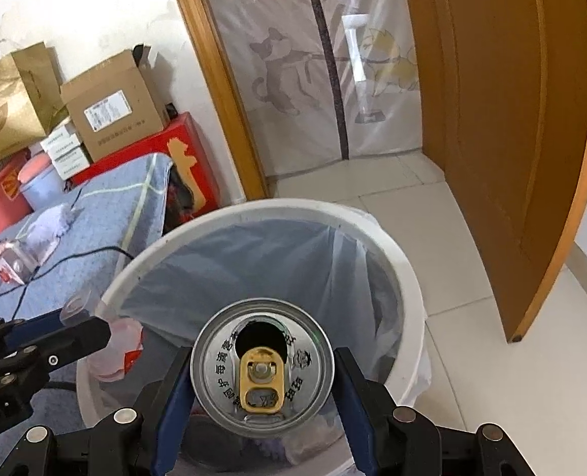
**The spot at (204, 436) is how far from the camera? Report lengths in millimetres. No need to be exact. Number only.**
189

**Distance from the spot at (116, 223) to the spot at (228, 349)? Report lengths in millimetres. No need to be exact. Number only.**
309

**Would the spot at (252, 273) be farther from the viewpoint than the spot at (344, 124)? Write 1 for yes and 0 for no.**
0

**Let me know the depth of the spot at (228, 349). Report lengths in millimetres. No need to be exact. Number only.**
99

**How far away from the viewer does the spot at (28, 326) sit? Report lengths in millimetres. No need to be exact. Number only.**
129

